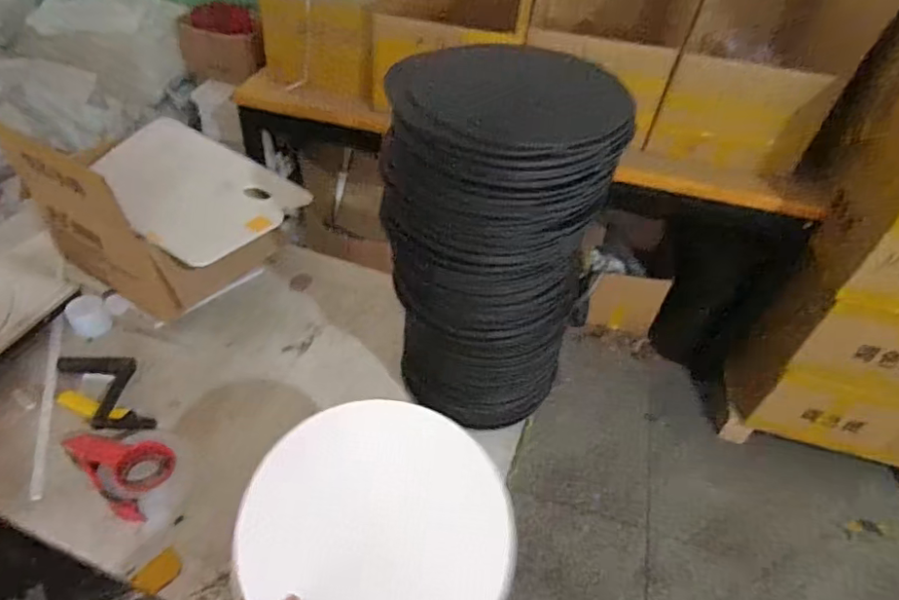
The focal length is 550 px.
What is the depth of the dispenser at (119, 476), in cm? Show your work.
Endpoints: (65, 453), (176, 453)
Actual size ≈ 16.1 cm
Apparent size = 176 - 65 = 111 px
Distance from the camera = focal length * actual size / apparent size = 550 * 16.1 / 111 = 79.8 cm
